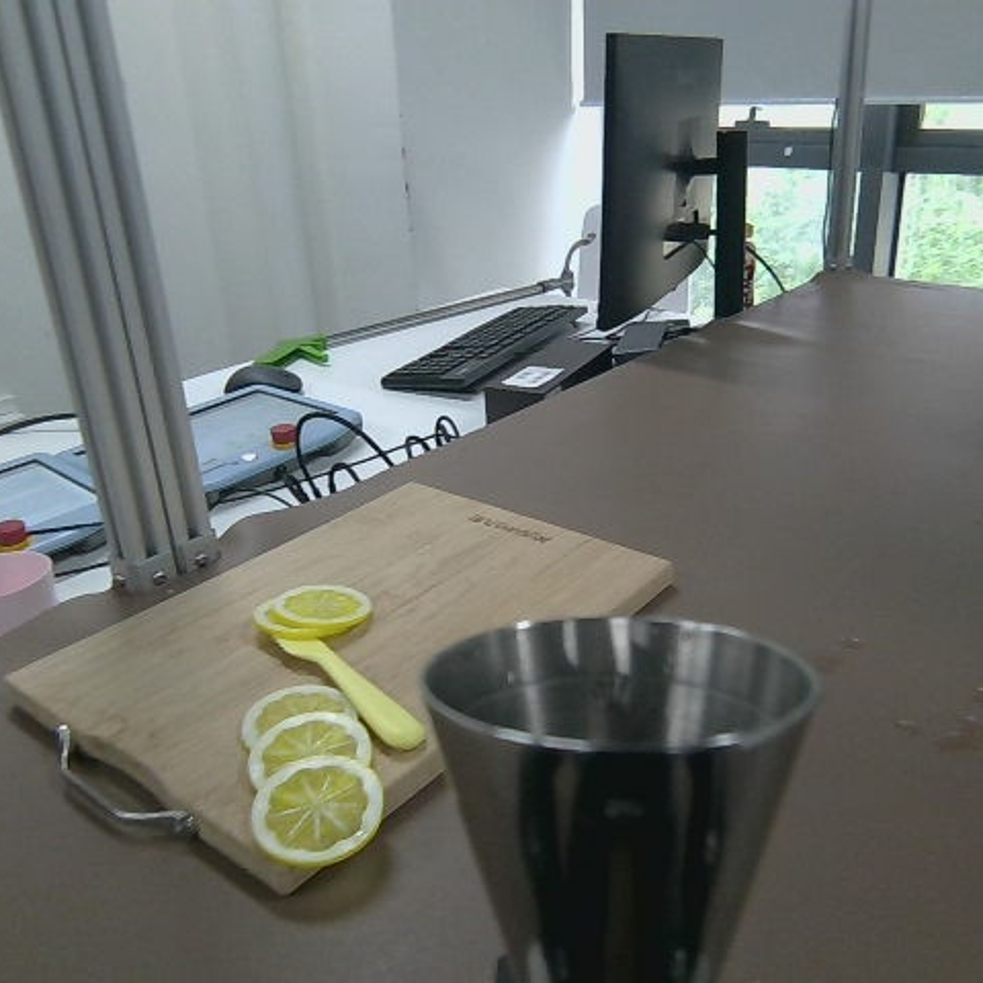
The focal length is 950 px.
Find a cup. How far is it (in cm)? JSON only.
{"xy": [619, 748], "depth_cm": 9.3}
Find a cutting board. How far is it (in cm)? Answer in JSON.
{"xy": [154, 691], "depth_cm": 51.4}
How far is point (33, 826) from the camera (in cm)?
44.8
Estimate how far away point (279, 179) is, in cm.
271.3
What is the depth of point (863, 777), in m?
0.462
